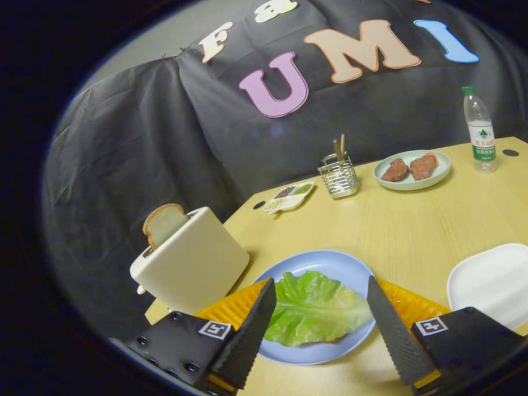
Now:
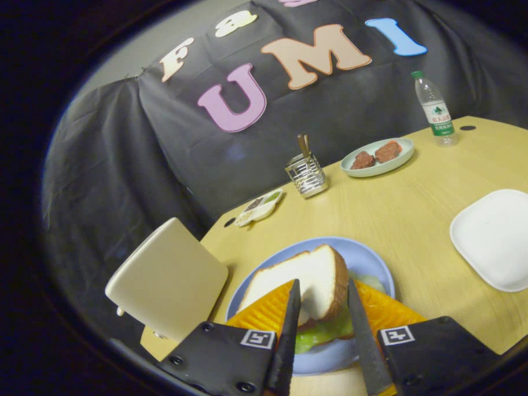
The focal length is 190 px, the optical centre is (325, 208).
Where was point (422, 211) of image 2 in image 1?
[435, 243]
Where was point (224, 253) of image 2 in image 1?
[248, 238]
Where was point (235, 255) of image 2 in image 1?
[258, 242]
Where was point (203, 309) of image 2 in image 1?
[221, 289]
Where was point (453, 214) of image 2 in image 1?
[460, 255]
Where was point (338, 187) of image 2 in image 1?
[367, 193]
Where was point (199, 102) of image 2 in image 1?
[240, 85]
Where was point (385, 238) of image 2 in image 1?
[393, 263]
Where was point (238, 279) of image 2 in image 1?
[257, 270]
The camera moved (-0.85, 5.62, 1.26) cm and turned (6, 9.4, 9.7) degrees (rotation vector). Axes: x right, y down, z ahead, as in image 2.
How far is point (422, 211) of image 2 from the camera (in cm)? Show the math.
Match in image 1: (435, 243)
Lens distortion: too large to triangulate
Depth by eye ≈ 24.8 cm
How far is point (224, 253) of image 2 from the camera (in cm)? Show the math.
Match in image 1: (248, 238)
Lens distortion: too large to triangulate
Depth by eye ≈ 44.0 cm
